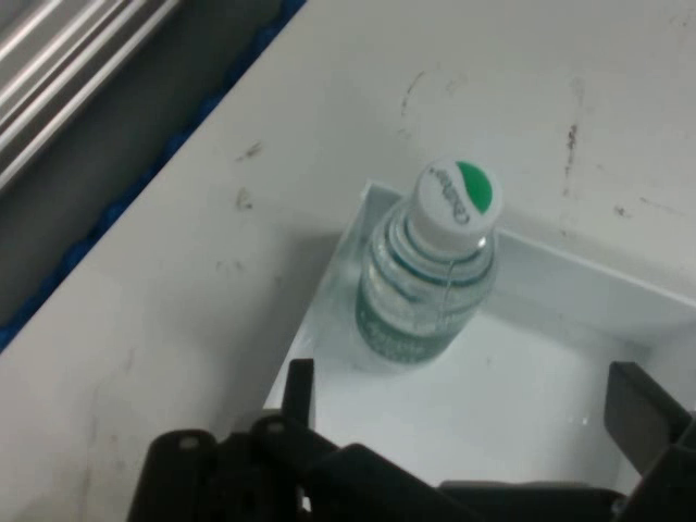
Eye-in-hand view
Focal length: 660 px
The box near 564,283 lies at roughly 38.1 cm from the camera.
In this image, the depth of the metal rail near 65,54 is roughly 52.9 cm.
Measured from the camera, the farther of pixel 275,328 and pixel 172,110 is pixel 172,110.
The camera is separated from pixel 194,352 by 40.2 cm.
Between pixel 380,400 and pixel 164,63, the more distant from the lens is pixel 164,63.
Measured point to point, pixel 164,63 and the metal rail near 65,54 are 13.2 cm apart.
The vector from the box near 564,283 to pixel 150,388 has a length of 25.1 cm.
